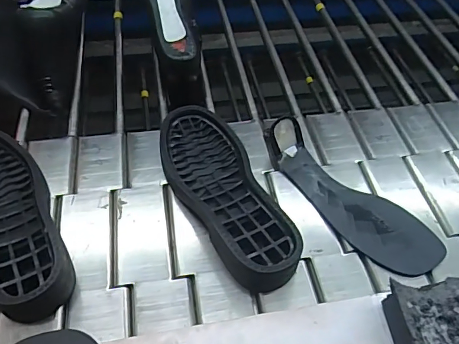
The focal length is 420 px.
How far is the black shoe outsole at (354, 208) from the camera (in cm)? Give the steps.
Edge pixels: (263, 134), (430, 270)
Real span ≈ 25.5 cm
Span in pixels = √((430 − 263)² + (270 − 134)²) = 215 px
Depth = focal length × real span / span in pixels = 420 × 25.5 / 215 = 49.8 cm
